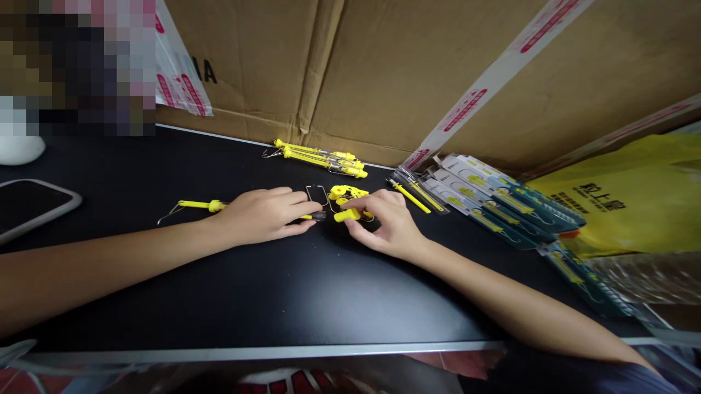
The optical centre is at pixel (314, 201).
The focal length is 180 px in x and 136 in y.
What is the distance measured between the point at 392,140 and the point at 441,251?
0.276 metres

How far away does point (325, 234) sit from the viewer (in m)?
0.250

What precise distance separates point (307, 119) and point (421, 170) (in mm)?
303

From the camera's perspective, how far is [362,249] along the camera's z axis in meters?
0.251

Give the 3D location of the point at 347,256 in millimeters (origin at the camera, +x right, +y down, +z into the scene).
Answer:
(47, 105, 257)

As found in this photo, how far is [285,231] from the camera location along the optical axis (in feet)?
0.734

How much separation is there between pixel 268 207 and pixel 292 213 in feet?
0.093

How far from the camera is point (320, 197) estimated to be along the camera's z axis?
0.983 feet

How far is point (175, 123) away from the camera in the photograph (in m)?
0.328

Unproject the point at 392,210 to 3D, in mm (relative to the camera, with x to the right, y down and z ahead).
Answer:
(88, 13, 203)

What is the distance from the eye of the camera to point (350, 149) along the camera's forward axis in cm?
37.9

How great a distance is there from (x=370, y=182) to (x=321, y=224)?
0.180 meters

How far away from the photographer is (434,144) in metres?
0.361

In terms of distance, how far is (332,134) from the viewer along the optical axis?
0.350 meters

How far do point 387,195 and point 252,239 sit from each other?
0.180 m

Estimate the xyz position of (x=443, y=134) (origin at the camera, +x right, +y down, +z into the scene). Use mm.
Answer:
(245, -166, 340)

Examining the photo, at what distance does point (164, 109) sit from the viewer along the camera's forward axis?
309mm
